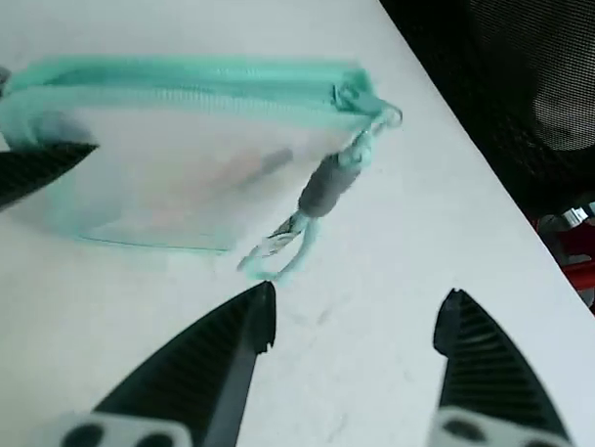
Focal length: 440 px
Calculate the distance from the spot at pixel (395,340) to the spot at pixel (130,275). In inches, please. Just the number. 9.2
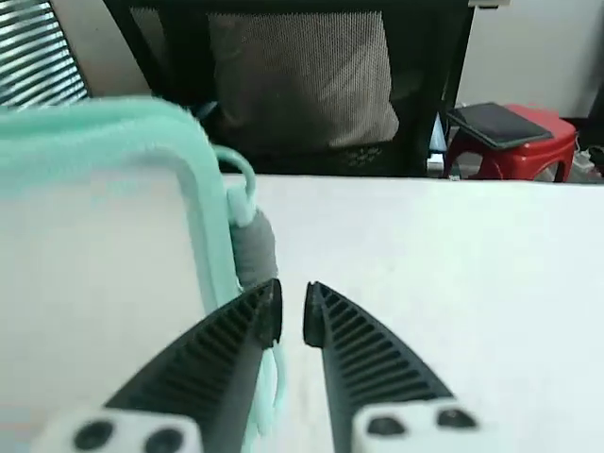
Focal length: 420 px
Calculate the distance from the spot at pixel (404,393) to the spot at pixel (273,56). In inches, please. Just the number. 22.1
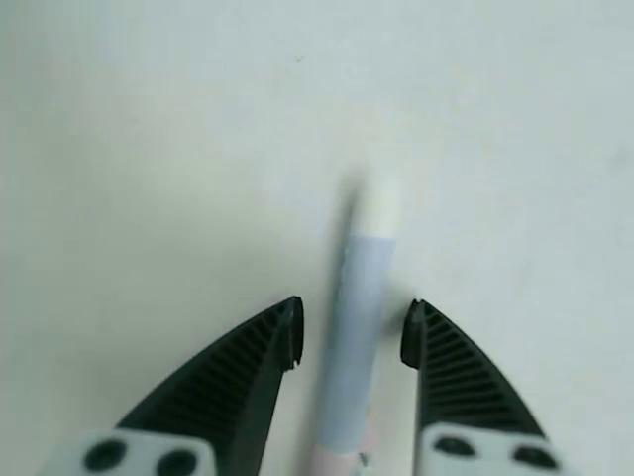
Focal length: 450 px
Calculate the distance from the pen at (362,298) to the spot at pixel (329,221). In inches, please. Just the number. 1.0
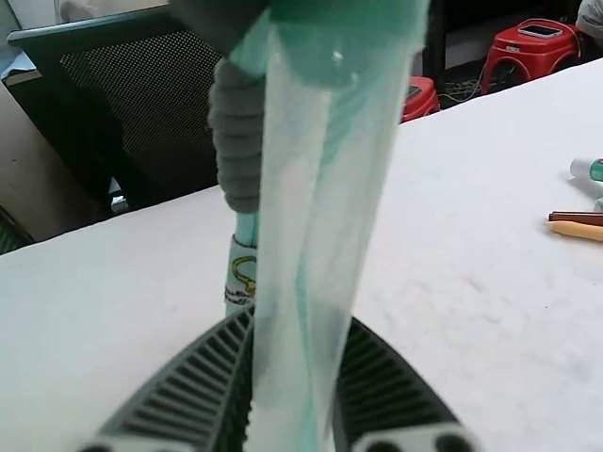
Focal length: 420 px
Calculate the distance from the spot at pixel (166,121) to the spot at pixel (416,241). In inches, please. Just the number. 19.5
